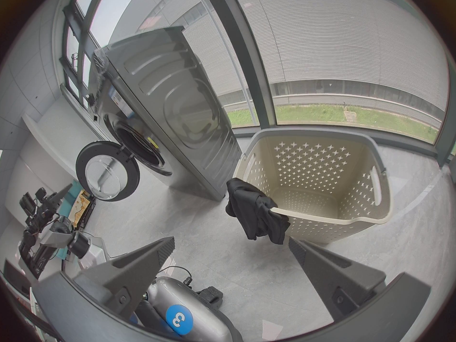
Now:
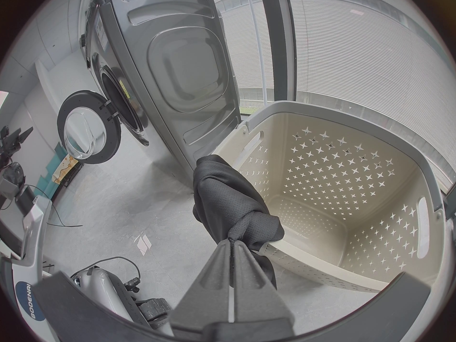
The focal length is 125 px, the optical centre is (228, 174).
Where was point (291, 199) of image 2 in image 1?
[288, 188]
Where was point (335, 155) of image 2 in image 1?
[305, 153]
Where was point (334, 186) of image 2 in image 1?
[313, 172]
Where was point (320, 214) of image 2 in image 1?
[313, 193]
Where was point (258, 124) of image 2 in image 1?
[251, 150]
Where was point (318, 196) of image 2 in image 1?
[306, 181]
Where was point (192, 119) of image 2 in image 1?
[203, 150]
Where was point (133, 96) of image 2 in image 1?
[161, 147]
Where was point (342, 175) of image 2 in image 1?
[314, 164]
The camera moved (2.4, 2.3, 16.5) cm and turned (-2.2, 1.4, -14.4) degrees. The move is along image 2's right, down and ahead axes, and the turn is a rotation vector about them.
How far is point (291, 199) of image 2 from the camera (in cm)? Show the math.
In image 1: (288, 188)
Lens distortion: too large to triangulate
Estimated depth ≈ 44.6 cm
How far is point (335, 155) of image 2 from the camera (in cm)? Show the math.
In image 1: (305, 153)
Lens distortion: too large to triangulate
Estimated depth ≈ 23.1 cm
